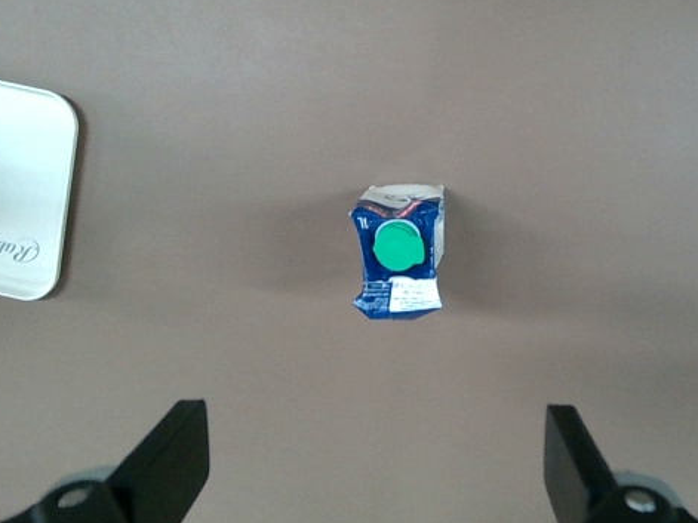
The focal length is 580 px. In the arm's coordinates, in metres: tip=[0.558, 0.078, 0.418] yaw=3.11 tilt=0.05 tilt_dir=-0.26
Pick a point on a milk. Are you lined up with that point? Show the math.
Milk: at (399, 254)
Spot straight below the gripper: (416, 265)
Error right in the image ≈ -0.011 m
Error up in the image ≈ 0.007 m
Image right, in the arm's axes = (cos(yaw), sin(yaw)) = (cos(3.11), sin(3.11)) = (-1.000, 0.032)
Image up, in the arm's axes = (-sin(yaw), cos(yaw)) = (-0.032, -1.000)
Move = error right × image right + error up × image up = -0.011 × (-1.000, 0.032) + 0.007 × (-0.032, -1.000) = (0.011, -0.007) m
Target = tip + move = (0.558, 0.078) + (0.011, -0.007) = (0.569, 0.071) m
Distance to move = √(0.011² + (-0.007)²) = 0.013 m
Lined up (within 0.02 m)? 0.013 < 0.02, so yes
